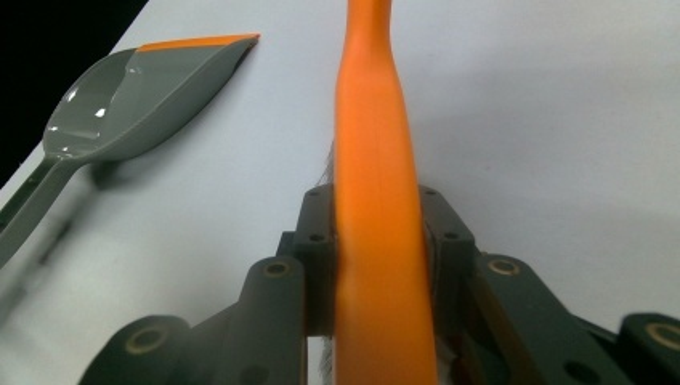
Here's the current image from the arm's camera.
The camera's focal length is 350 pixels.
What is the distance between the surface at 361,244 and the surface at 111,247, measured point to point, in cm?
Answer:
Measured point to point, the surface at 361,244 and the surface at 111,247 are 22.1 cm apart.
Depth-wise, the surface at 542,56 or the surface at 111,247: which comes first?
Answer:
Comparing the surface at 542,56 and the surface at 111,247, the smaller distance from the camera belongs to the surface at 542,56.
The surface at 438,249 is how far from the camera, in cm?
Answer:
From the lens, the surface at 438,249 is about 7.4 cm away.
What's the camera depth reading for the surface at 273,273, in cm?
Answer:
Seen from the camera, the surface at 273,273 lies at a depth of 7.1 cm.
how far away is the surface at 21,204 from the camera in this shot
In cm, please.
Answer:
In camera coordinates, the surface at 21,204 has a depth of 24.1 cm.
